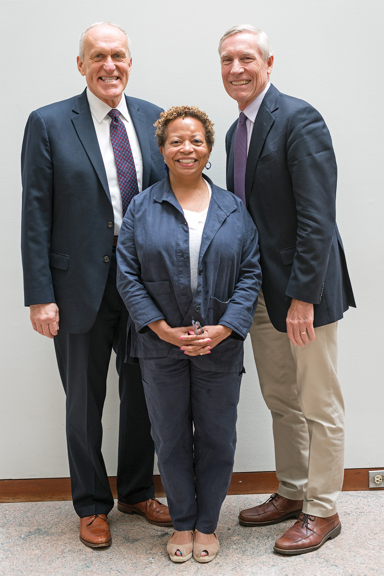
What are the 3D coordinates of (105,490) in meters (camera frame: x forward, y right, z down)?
(2.26, -0.39, 0.91)

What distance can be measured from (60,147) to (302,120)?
36.7 inches

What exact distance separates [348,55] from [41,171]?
59.9 inches

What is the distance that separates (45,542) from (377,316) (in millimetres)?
1877

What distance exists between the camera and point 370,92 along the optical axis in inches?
94.1

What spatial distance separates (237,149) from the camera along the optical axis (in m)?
2.05

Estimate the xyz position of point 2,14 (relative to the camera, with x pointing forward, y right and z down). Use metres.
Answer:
(2.30, -0.86, -1.25)

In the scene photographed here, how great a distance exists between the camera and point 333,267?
78.2 inches

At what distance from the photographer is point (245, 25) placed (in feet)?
6.44

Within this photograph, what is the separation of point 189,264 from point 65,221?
548mm

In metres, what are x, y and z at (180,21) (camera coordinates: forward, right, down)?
(2.33, -0.05, -1.23)

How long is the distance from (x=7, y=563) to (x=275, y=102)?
2.13 metres

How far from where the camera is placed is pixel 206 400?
6.36 ft

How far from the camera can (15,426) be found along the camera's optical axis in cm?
257

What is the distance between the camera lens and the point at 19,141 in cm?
238

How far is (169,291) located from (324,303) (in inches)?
23.8

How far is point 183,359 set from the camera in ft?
6.34

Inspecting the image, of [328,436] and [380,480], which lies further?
[380,480]

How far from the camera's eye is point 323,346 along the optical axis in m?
2.00

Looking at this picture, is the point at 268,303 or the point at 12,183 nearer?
the point at 268,303

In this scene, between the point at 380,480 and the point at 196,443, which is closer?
the point at 196,443
